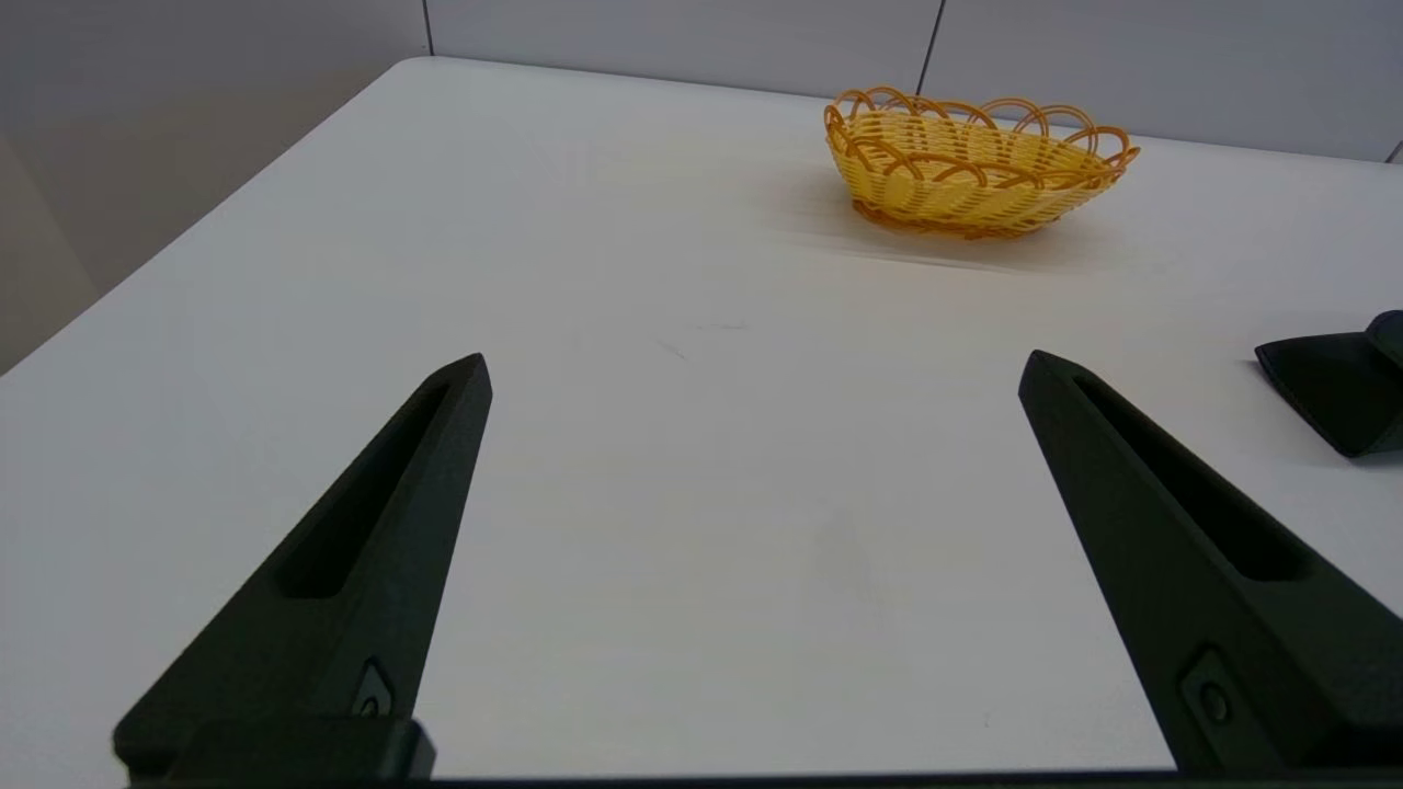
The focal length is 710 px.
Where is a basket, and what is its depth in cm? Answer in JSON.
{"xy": [1021, 187], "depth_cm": 37.3}
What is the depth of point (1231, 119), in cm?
57.5
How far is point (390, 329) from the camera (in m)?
0.309
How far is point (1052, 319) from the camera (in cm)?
36.1
